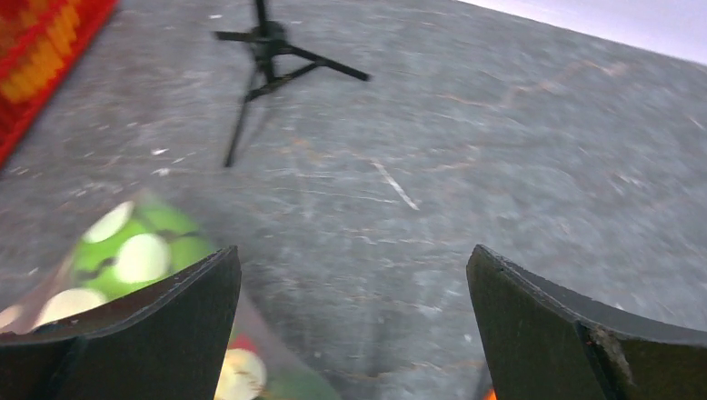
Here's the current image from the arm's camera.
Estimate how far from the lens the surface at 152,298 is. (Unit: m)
0.093 metres

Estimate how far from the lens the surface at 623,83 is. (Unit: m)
0.481 metres

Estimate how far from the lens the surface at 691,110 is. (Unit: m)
0.467 metres

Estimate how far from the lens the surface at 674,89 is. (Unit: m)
0.482 metres

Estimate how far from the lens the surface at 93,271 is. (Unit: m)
0.212 metres

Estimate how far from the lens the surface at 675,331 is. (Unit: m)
0.070 metres

